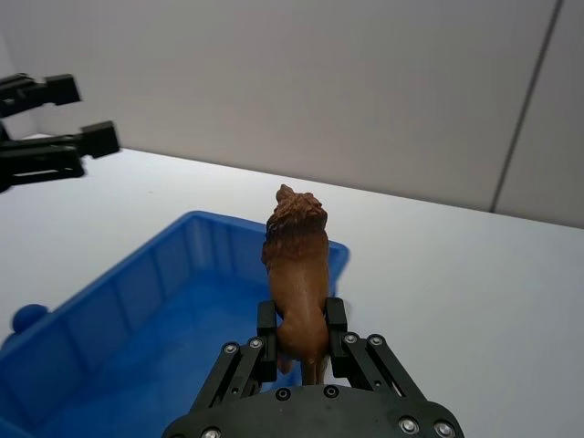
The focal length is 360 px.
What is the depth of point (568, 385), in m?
0.286
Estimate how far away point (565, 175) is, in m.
0.463
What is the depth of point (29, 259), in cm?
42.9
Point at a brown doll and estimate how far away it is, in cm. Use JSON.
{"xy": [294, 265], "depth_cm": 16.3}
